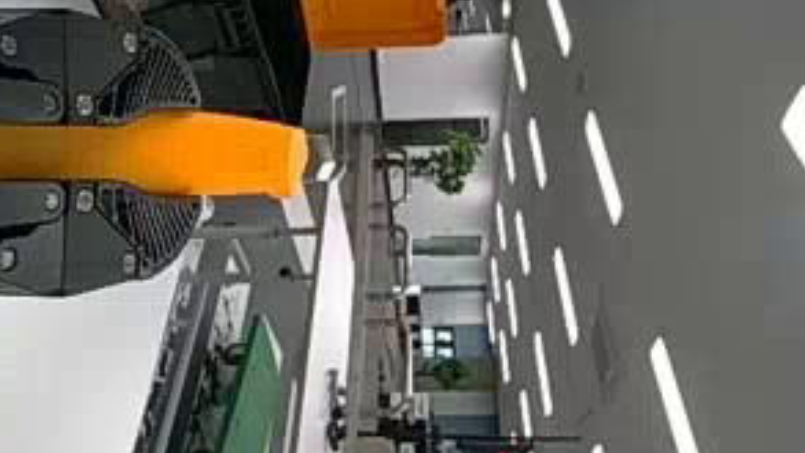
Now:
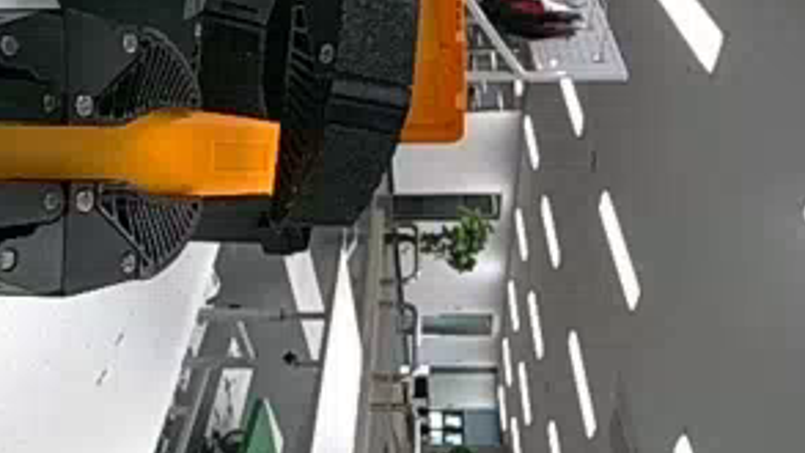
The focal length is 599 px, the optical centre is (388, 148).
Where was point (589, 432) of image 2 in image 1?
[572, 340]
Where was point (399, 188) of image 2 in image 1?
[388, 114]
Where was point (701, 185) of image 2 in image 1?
[685, 102]
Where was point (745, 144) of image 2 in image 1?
[729, 59]
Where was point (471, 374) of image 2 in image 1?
[460, 292]
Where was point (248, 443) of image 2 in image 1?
[249, 354]
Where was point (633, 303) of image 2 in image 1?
[616, 219]
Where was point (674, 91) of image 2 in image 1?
[661, 9]
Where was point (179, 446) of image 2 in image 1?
[183, 357]
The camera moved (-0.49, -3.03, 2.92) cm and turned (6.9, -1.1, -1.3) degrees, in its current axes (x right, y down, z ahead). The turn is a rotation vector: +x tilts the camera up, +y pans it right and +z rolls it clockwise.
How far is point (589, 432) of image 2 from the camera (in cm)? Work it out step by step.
Match in image 1: (572, 340)
Lens distortion: small
Corrected for the turn = (572, 340) rotated by (-6.9, 1.1, 1.3) degrees = (588, 429)
Parallax in y = 429 − 432 = -3 px, too small to triangulate
Estimated depth ≈ 674.6 cm
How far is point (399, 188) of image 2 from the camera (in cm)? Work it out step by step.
Match in image 1: (388, 114)
Lens distortion: small
Corrected for the turn = (388, 114) rotated by (-6.9, 1.1, 1.3) degrees = (399, 186)
Parallax in y = 186 − 188 = -2 px, too small to triangulate
Estimated depth ≈ 1015.4 cm
